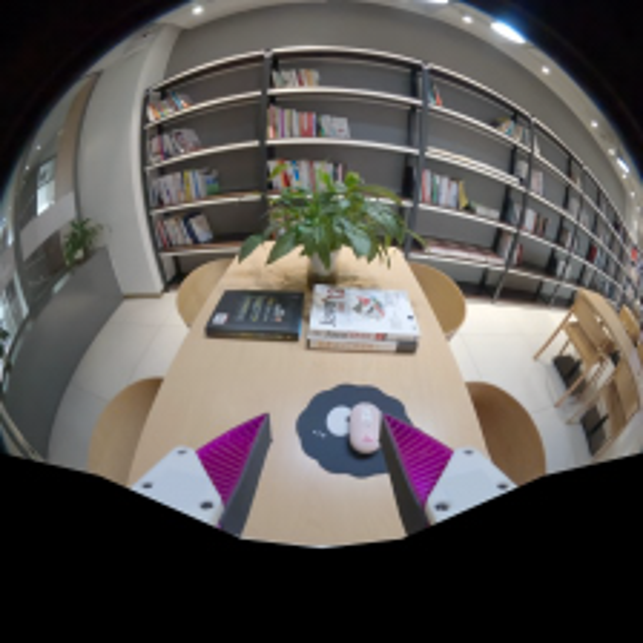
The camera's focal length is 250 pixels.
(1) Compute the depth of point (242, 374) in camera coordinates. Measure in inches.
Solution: 20.7
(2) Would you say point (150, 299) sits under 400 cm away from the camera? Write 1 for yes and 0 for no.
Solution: 1
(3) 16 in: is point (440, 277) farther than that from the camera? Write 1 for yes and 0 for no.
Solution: 1
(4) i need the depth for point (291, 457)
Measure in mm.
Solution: 386
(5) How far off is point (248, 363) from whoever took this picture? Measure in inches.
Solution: 21.7
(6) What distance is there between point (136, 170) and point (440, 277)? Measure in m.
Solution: 2.345
